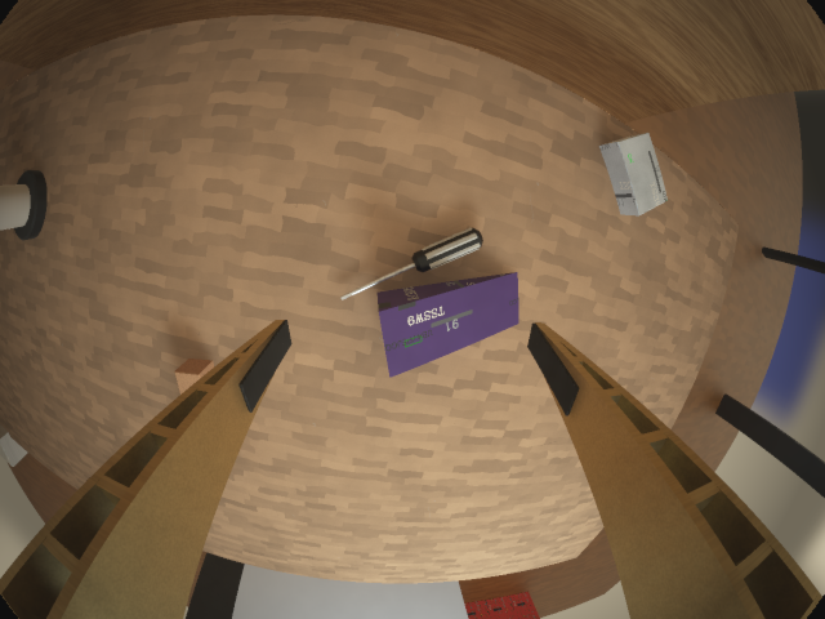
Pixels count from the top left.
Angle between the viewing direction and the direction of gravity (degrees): 18°
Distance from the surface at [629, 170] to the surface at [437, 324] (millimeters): 235 millimetres
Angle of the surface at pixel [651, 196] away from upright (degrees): 90°
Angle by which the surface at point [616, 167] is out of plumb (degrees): 0°
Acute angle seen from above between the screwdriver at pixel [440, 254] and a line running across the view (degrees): 23°
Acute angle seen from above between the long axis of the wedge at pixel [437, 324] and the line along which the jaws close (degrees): 8°
